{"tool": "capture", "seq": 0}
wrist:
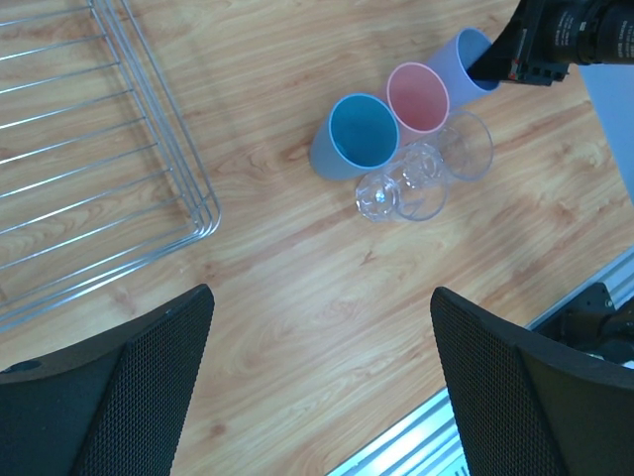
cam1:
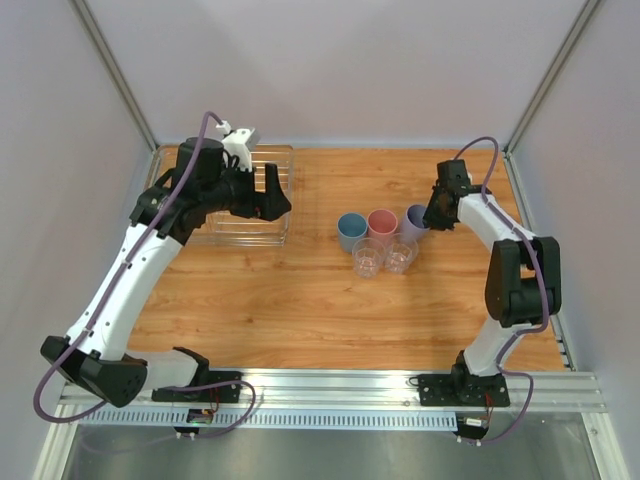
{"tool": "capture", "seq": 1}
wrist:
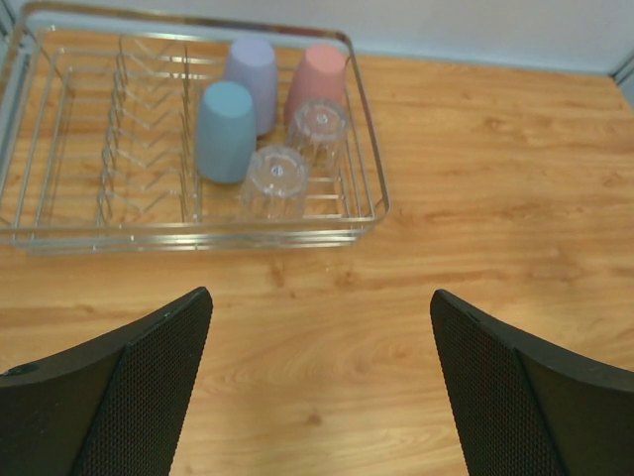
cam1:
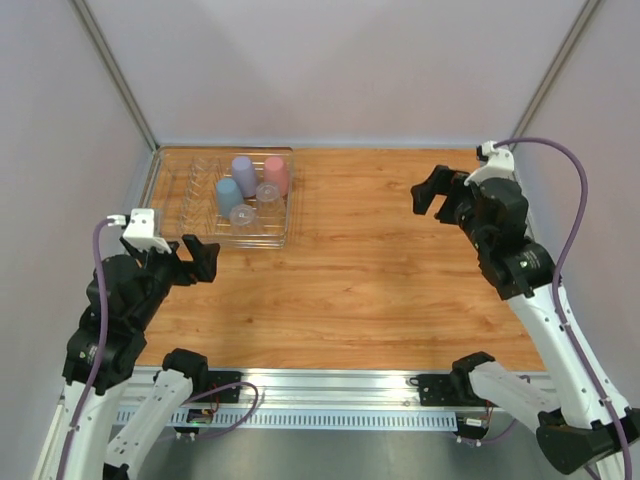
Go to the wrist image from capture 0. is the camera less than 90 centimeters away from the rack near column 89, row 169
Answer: yes
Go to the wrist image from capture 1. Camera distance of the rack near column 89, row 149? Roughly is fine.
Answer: About 50 centimeters from the camera.
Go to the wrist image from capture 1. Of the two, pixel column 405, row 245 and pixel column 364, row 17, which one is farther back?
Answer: Pixel column 364, row 17 lies farther out.
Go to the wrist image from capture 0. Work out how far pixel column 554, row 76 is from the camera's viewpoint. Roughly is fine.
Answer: Looks like 42 centimeters.
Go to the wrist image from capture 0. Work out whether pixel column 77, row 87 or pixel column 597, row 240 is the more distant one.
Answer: Pixel column 597, row 240 is the more distant one.
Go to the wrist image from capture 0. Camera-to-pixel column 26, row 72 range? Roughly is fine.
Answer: That's 38 centimeters.
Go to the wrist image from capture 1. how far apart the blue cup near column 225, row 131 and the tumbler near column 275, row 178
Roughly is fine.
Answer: roughly 8 centimeters
